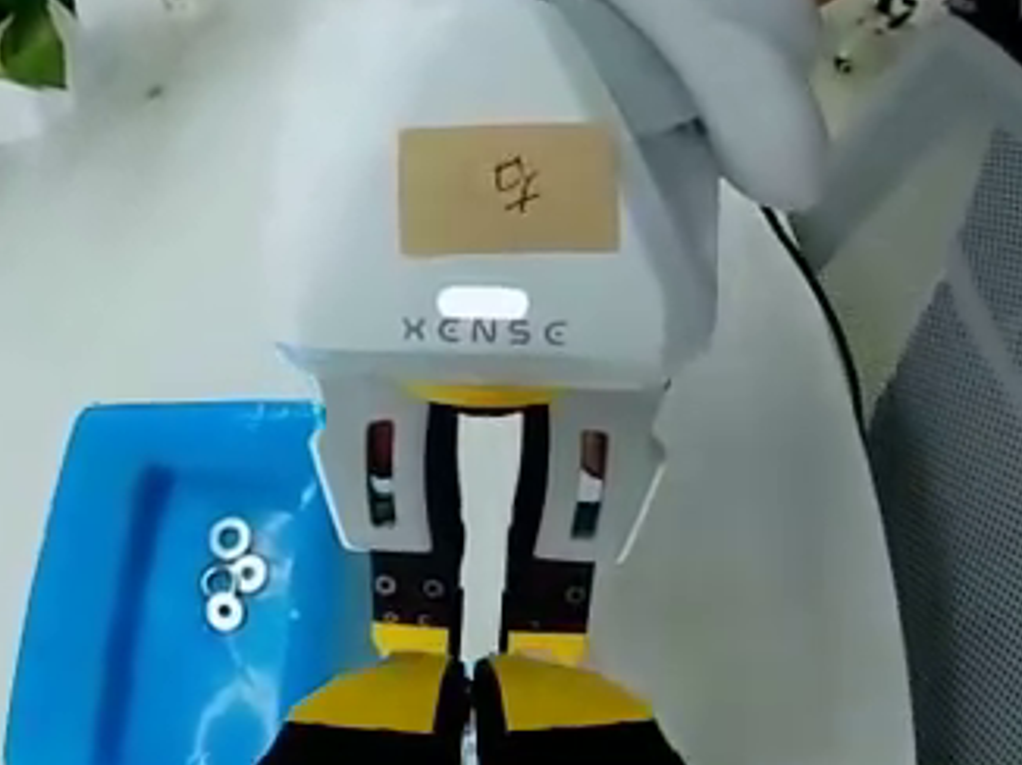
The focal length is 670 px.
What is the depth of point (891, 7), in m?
1.67
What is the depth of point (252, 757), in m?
0.22
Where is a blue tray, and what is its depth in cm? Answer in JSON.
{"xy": [148, 713], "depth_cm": 22.7}
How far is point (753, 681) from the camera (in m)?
0.22
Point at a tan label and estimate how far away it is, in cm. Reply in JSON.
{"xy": [484, 189], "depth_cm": 7.6}
